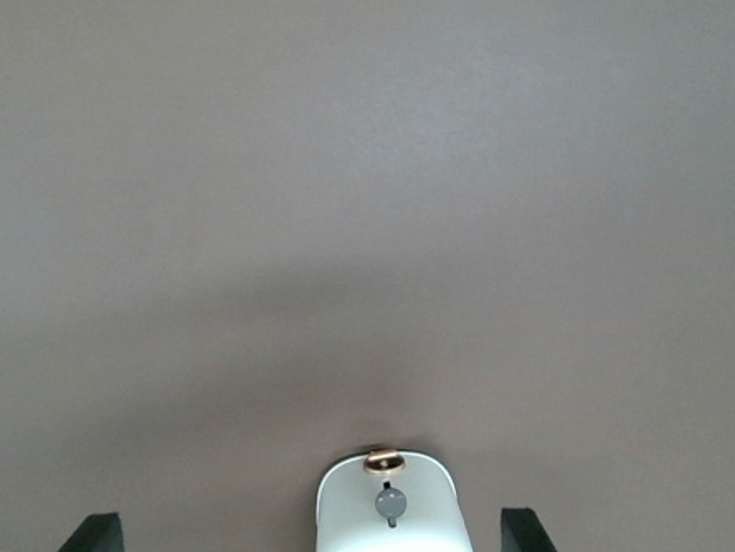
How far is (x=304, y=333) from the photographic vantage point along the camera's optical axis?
0.616 metres

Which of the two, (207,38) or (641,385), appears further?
(641,385)

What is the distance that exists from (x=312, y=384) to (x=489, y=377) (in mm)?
172

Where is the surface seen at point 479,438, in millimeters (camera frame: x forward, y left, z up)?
(633, -111, -161)

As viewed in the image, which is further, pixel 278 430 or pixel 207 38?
pixel 278 430

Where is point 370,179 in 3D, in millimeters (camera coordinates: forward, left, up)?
(594, -3, 89)

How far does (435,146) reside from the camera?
0.590 metres

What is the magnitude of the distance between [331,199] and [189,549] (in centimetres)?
38.9

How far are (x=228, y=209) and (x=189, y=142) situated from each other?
7.0 cm

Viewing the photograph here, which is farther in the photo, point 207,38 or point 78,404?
point 78,404

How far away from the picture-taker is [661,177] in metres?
0.595

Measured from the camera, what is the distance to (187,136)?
0.588 m

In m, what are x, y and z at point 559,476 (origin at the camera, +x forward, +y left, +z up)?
(0.639, -0.192, -0.202)

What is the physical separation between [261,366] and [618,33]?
0.449 m

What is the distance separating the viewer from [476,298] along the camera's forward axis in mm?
612

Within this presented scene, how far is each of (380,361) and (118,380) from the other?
0.260 meters

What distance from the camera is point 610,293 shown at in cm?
61.1

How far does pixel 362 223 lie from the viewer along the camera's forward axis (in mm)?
600

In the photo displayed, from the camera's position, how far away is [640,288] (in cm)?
61.0

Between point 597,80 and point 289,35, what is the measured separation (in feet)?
0.917

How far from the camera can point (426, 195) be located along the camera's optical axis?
1.958ft
